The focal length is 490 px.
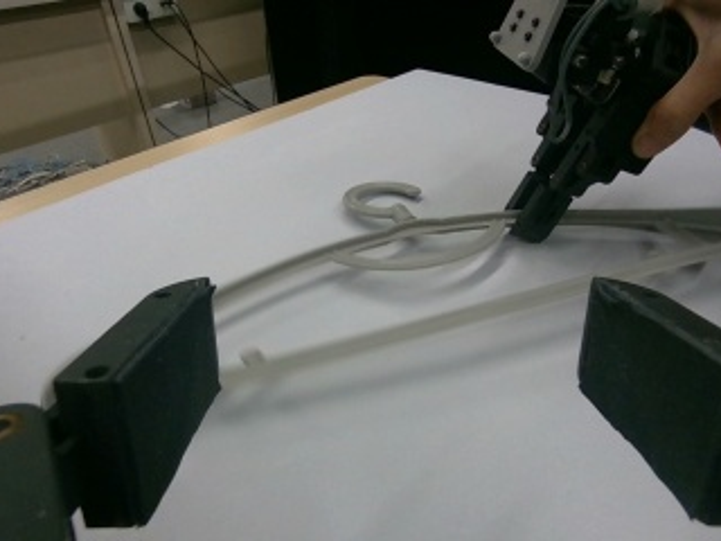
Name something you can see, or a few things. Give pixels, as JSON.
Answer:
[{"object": "hanger", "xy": [424, 327]}]

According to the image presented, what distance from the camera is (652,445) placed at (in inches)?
3.19

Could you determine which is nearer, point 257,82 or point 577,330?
point 577,330

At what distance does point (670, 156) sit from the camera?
43.3cm

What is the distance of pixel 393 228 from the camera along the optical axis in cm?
33.5

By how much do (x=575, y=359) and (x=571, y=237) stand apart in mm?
117

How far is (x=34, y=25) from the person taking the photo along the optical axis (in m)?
1.280

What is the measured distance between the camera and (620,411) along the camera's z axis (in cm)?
8.9

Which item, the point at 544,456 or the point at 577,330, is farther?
the point at 577,330

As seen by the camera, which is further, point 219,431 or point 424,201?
point 424,201

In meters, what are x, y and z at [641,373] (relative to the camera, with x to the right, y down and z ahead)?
(0.048, 0.018, 0.083)

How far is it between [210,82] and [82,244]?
4.800 ft

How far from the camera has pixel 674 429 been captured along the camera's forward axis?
7.6cm

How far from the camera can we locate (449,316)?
28.0 cm

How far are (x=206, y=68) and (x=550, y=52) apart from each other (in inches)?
62.52

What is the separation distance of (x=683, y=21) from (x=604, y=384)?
0.244m

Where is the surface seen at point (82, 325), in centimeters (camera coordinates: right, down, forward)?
(-16.3, 3.2, 28.5)

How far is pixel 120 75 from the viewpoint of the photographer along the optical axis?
146.9 cm
